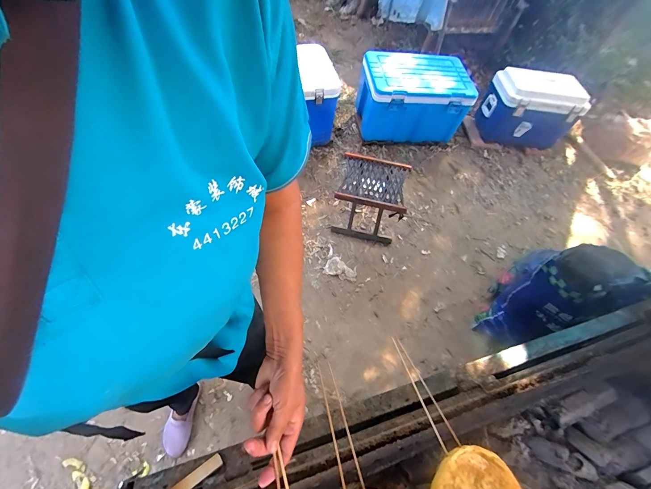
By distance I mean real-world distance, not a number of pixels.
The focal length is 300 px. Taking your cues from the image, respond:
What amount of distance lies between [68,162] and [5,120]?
0.025 m

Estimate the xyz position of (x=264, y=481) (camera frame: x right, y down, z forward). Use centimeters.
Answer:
(-7.3, 28.3, 35.4)

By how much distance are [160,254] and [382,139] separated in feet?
5.533

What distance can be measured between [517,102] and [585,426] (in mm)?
1657

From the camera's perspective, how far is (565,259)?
107.3 cm

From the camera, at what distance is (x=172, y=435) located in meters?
1.039

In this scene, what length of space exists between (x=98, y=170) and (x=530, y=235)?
1.872 metres

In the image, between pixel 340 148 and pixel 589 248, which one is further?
pixel 340 148

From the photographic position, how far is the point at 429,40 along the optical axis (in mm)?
1714

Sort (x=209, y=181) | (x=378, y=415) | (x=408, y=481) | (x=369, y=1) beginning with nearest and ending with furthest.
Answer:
(x=209, y=181)
(x=408, y=481)
(x=378, y=415)
(x=369, y=1)

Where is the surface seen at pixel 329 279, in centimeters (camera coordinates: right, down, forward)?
(1.8, 16.7, 141.1)

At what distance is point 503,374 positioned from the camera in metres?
0.688

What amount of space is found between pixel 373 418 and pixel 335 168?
52.49 inches

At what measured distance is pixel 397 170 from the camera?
1.348 m

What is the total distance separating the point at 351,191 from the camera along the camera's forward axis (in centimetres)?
133.7

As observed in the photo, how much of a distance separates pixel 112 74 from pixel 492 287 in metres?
1.535

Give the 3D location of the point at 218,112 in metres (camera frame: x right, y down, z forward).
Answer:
(-0.064, -0.079, 0.177)

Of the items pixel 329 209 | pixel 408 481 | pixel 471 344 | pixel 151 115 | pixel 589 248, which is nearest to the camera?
pixel 151 115

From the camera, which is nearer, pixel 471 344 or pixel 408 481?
pixel 408 481

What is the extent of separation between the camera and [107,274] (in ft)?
0.603

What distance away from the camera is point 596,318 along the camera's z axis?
2.647ft

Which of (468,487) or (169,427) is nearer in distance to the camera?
(468,487)

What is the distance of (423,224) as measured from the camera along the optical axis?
157.4cm
